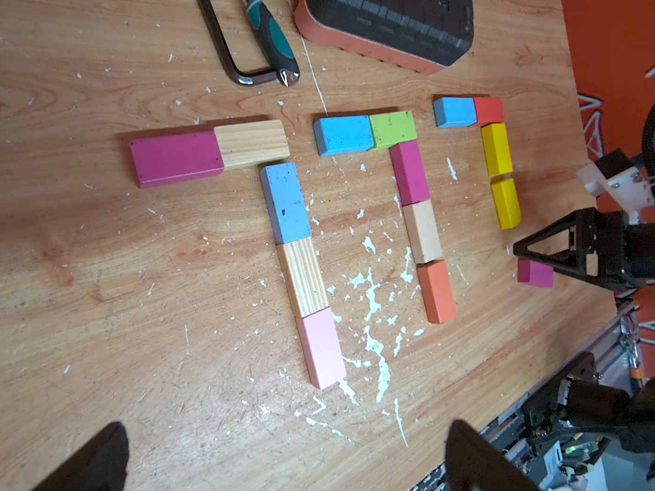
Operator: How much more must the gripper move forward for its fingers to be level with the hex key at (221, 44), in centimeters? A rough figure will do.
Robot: 24
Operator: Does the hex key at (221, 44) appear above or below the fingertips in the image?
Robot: above
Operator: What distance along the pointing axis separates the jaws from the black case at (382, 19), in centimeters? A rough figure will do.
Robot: 27
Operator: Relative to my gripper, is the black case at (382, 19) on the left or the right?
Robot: right
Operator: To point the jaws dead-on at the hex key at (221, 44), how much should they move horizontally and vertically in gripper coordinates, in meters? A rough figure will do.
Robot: left: 0.05; up: 0.12
